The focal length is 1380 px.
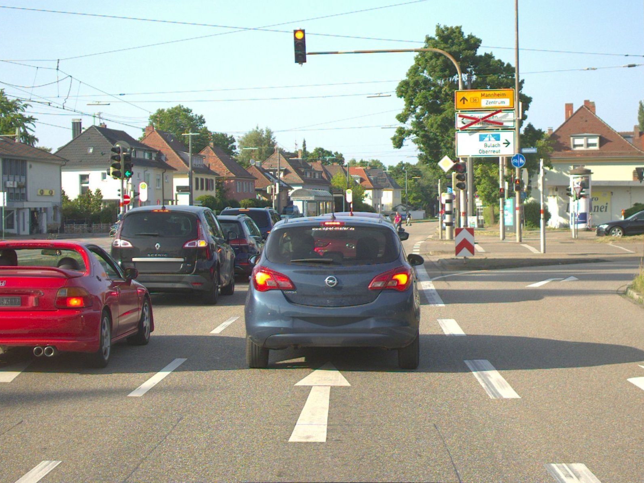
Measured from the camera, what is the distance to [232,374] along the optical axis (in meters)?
13.0

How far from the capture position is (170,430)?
9.63 m

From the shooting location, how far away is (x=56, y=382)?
12176 millimetres

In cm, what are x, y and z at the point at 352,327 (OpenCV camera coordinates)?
(28, 79, 1284)

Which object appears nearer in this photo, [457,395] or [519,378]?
[457,395]

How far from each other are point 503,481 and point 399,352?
552cm

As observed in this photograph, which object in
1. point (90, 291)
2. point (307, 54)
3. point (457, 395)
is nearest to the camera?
point (457, 395)

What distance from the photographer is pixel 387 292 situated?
1282 centimetres

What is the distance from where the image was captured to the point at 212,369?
13.3 metres

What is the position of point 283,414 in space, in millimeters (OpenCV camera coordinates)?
(-290, 1296, 10385)

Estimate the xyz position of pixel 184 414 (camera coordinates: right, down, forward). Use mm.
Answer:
(-1032, 1295, 10380)

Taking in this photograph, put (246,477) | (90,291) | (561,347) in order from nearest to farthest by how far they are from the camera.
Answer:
(246,477) < (90,291) < (561,347)

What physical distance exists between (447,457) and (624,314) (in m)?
13.0

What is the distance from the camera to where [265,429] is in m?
9.75

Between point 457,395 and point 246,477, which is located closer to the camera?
point 246,477

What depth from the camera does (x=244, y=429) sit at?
9.63 m

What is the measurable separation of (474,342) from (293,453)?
7860 millimetres

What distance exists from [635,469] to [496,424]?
203cm

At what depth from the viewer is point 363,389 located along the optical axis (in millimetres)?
11761

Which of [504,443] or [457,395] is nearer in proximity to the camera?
[504,443]

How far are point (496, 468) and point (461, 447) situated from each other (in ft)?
2.13

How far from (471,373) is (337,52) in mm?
34122

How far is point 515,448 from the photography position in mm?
9082
